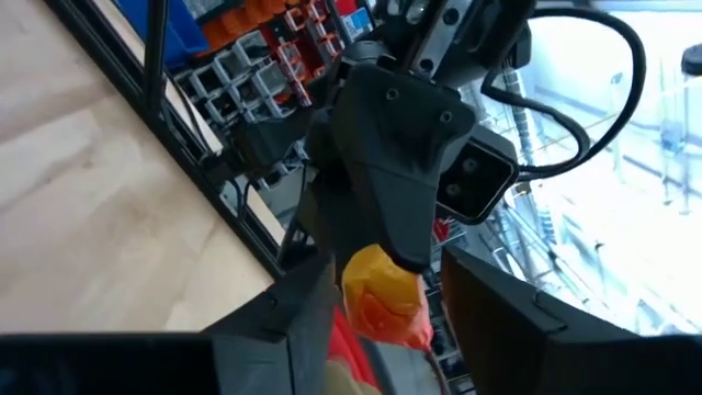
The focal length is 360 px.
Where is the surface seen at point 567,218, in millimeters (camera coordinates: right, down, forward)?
(2986, 252, 4899)

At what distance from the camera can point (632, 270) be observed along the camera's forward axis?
4.175 meters

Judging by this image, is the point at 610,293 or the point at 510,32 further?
the point at 610,293

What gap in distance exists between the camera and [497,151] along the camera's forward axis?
0.199 meters

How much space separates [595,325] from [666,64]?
13.552 ft

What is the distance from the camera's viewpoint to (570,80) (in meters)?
3.819

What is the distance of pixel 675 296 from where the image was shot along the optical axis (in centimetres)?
378.3

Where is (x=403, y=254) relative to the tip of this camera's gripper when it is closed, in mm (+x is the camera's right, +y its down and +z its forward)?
(5, -2, 3)

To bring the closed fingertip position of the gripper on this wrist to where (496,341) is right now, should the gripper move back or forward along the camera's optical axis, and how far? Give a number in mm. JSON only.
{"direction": "back", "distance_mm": 38}

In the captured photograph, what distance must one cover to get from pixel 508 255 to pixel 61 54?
18.244 feet

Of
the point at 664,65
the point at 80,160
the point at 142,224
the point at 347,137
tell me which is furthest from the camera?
the point at 664,65

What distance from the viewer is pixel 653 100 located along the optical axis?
10.772 feet

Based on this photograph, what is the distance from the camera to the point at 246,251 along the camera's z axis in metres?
0.659

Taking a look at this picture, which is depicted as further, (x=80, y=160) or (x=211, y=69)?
(x=211, y=69)

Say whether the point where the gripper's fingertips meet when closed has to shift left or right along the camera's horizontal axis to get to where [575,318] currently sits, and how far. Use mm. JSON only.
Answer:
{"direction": "right", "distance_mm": 28}

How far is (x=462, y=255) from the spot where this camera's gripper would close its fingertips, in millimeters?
25

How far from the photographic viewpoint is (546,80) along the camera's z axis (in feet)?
13.495

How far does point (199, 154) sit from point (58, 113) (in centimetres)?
22.4

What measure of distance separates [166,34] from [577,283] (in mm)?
5592

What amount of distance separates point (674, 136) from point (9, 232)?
4.452 meters

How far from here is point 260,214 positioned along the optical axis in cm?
76.6

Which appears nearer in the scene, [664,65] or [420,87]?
[420,87]

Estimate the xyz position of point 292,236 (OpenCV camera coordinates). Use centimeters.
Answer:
(-3.4, 2.0, 20.2)

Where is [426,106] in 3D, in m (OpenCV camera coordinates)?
(0.030, -0.038, 0.144)

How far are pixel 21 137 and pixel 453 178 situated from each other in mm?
411

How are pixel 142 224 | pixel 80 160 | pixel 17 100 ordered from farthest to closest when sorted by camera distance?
pixel 142 224 → pixel 80 160 → pixel 17 100

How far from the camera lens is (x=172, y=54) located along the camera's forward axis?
2.029 metres
